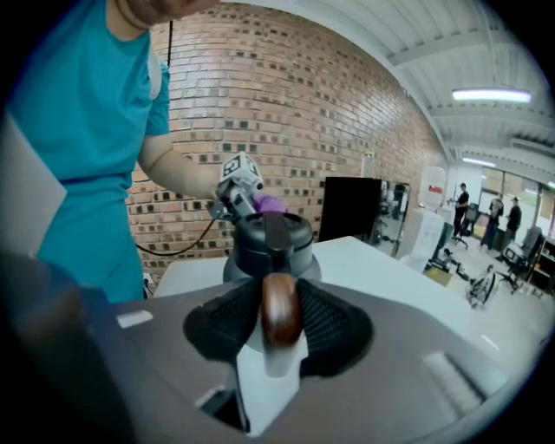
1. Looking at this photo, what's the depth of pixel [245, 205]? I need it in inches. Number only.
9.1
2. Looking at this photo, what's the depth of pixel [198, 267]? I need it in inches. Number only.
14.5
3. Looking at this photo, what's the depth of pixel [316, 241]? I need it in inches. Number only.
38.8
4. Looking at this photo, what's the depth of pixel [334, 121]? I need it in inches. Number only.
29.3
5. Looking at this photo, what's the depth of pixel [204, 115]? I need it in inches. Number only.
20.3
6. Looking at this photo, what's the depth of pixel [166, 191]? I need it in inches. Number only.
22.3
